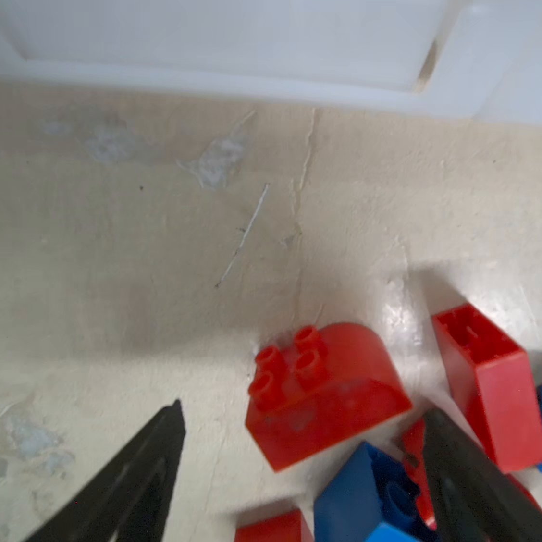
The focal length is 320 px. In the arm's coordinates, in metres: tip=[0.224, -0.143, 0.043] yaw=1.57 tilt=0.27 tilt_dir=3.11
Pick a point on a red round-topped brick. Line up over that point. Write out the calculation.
Red round-topped brick: at (327, 394)
Spot straight below the gripper: (298, 422)
Offset right in the picture ~ 0.008 m
Offset up in the picture ~ 0.009 m
Picture right, in the arm's axes = (cos(yaw), sin(yaw)) = (cos(1.57), sin(1.57)) = (0.001, 1.000)
Picture up, in the arm's axes = (-sin(yaw), cos(yaw)) = (-1.000, 0.001)
Move = offset right * picture right + offset up * picture up = 0.008 * (0.001, 1.000) + 0.009 * (-1.000, 0.001) = (-0.009, 0.008) m
New position = tip + move = (0.224, -0.143) + (-0.009, 0.008) = (0.215, -0.135) m
Distance to move = sqrt((-0.009)**2 + 0.008**2) = 0.012 m
Already lined up (within 0.02 m)? 0.012 < 0.02, so yes
